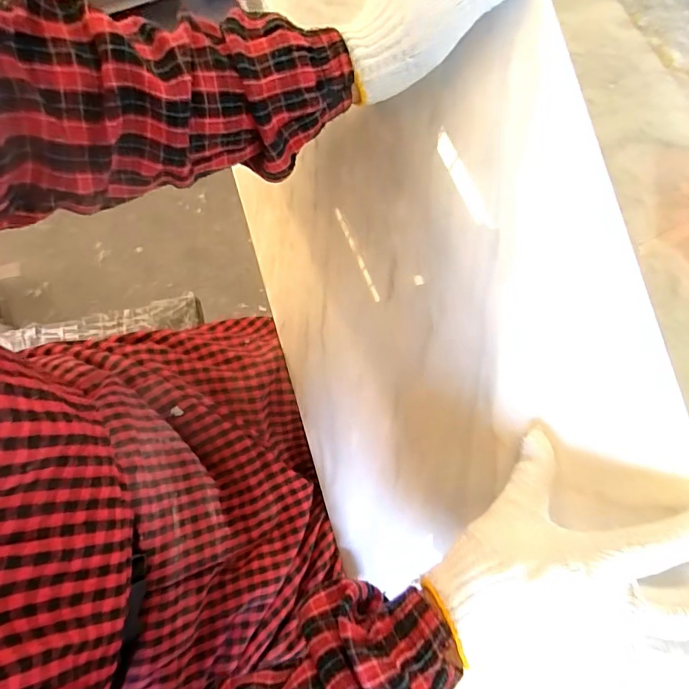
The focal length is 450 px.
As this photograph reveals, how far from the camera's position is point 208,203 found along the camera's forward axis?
1.325m

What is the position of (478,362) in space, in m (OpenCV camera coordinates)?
(0.102, 0.015, 0.335)

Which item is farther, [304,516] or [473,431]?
[304,516]

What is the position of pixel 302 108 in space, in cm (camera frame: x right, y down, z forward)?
(-2.6, -15.0, 29.8)

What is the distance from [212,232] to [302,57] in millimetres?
1045

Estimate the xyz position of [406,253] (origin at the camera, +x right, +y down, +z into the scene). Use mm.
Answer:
(49, -70, 353)

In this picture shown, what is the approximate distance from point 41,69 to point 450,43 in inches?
9.16

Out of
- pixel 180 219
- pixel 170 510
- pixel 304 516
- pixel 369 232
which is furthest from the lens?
pixel 180 219

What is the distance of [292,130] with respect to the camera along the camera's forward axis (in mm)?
308

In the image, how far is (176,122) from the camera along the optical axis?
0.268 metres

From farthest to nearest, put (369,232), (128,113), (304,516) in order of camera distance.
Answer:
(304,516) → (369,232) → (128,113)

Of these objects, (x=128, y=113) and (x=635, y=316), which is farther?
(x=635, y=316)

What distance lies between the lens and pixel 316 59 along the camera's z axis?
29.2cm

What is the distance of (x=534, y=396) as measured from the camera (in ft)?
1.033

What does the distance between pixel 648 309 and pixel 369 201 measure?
219mm

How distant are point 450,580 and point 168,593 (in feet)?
0.648

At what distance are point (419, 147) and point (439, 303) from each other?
0.376ft

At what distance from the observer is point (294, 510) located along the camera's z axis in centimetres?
41.3

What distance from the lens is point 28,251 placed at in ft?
4.182

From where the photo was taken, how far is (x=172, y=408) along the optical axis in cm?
40.3

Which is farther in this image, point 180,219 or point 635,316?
point 180,219

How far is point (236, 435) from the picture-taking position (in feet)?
1.341

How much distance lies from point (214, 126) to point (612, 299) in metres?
0.281
